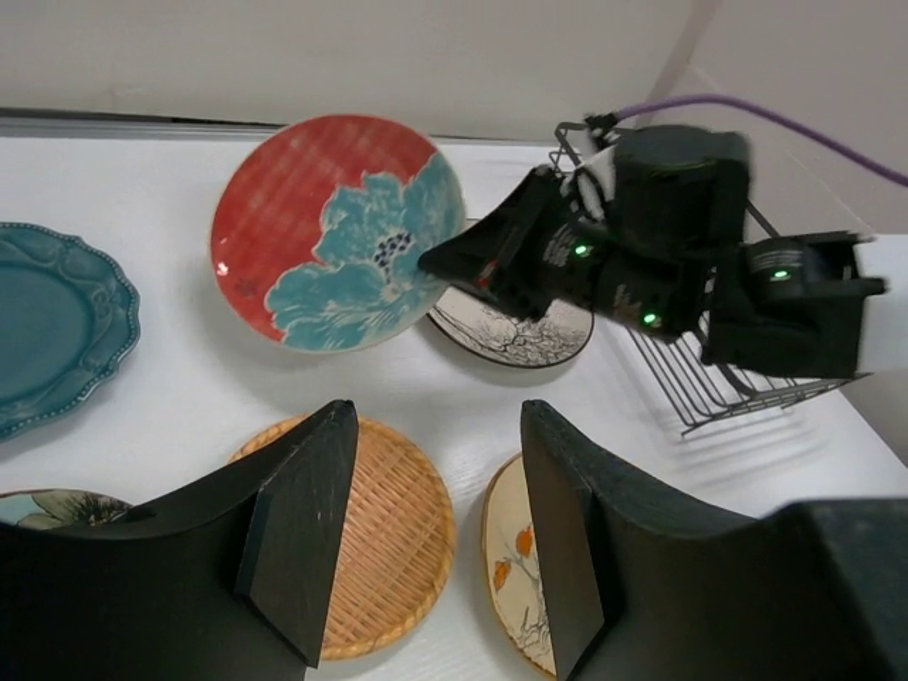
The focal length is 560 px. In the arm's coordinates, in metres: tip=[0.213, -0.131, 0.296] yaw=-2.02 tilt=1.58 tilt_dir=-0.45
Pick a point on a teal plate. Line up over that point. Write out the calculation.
Teal plate: at (67, 298)
Where the gripper would land: (314, 642)
Gap right in the picture ≈ -0.235 m
Gap up in the picture ≈ 0.235 m
Picture right, in the arm's axes = (cos(yaw), sin(yaw)) = (cos(-2.02), sin(-2.02)) = (-0.434, -0.901)
Picture up, in the arm's axes = (-sin(yaw), cos(yaw)) = (0.901, -0.434)
Move = gap right × picture right + gap up × picture up = -0.235 × (-0.434, -0.901) + 0.235 × (0.901, -0.434) = (0.314, 0.110) m
Goal = tip + move = (0.213, -0.131) + (0.314, 0.110) = (0.527, -0.021) m
Length of the move = √(0.314² + 0.110²) = 0.333 m
Lined up before the move (within 0.02 m)? 0.333 ≥ 0.02, so no
